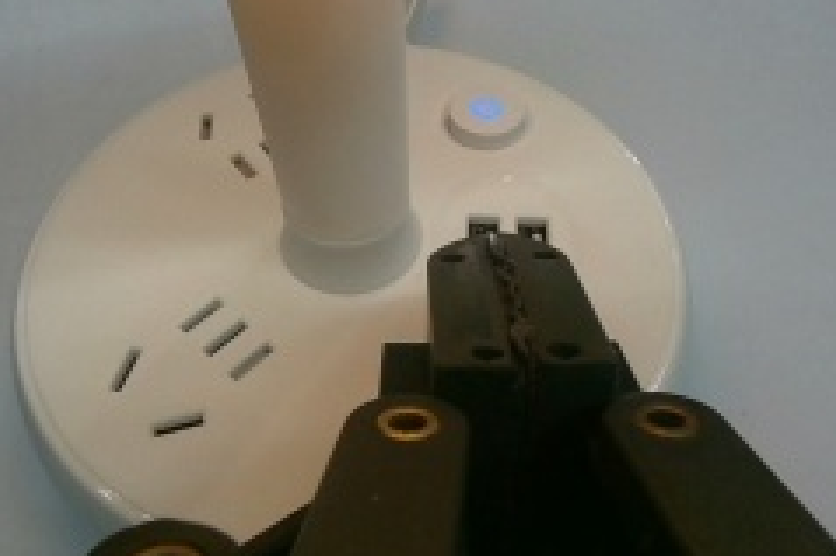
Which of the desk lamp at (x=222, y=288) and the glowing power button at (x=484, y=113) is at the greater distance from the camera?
The glowing power button is deeper.
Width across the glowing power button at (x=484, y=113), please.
About 1.4 cm.
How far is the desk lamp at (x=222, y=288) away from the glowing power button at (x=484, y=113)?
Estimated: 6.1 cm.
